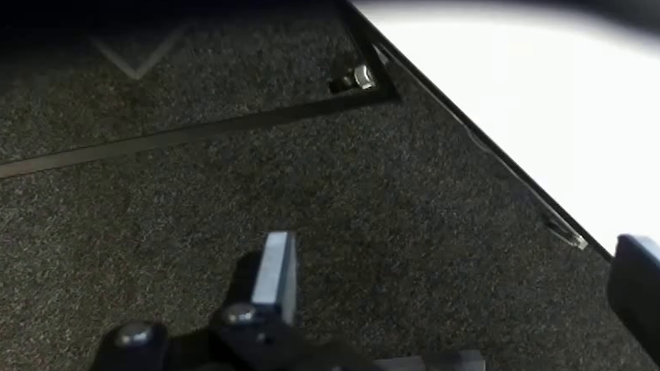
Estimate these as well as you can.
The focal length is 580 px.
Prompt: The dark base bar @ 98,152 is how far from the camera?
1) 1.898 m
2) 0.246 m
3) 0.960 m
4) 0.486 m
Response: 3) 0.960 m

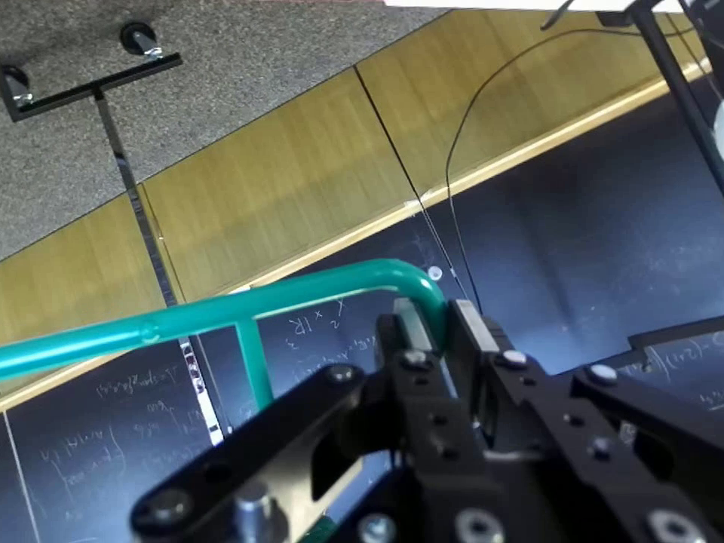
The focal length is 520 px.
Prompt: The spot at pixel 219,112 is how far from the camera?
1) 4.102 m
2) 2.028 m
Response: 2) 2.028 m

